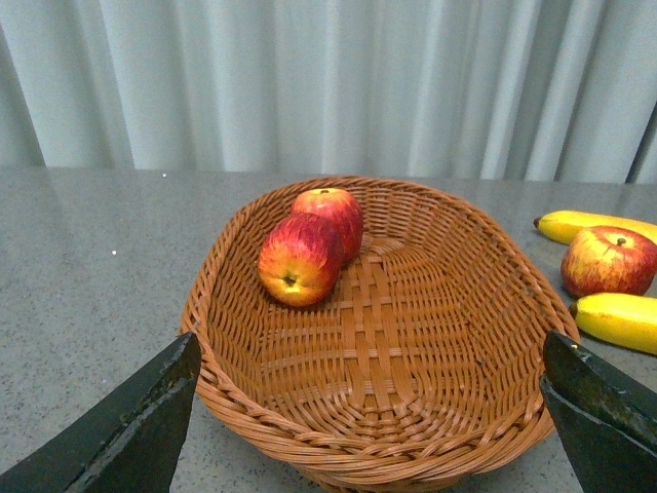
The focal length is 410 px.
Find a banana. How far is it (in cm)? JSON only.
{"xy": [619, 318], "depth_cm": 31.4}
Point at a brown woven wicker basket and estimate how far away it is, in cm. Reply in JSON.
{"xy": [393, 385], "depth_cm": 27.2}
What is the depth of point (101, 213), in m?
0.523
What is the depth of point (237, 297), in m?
0.308
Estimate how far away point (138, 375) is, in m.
0.081
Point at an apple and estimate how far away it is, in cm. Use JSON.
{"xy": [302, 252], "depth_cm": 30.7}
